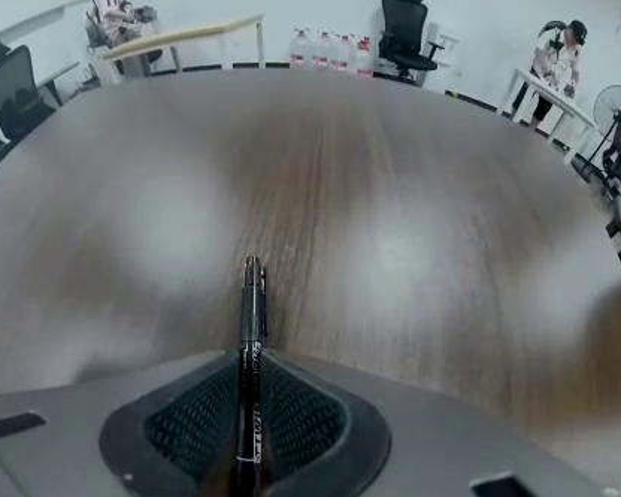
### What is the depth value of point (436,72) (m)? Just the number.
2.14

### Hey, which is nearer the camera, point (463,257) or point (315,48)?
point (463,257)

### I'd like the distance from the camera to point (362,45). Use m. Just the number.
1.47

